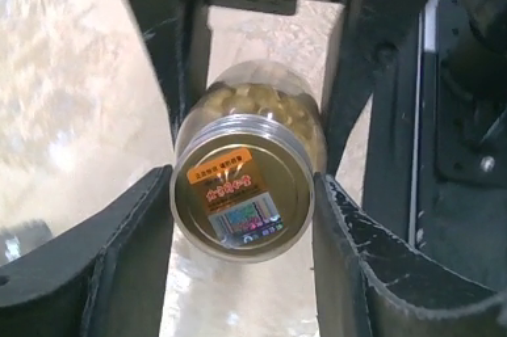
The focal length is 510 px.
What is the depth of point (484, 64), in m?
0.38
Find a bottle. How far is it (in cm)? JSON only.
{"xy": [250, 146], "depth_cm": 13.5}
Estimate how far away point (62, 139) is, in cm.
38.1
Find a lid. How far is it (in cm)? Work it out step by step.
Position in the image: (243, 194)
Edges: (242, 114), (242, 261)
Apparent span = 261 − 114 = 147 px
Real span ≈ 4.1 cm
Depth = focal length × real span / apparent span = 510 × 4.1 / 147 = 14.2 cm
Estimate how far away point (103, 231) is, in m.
0.10
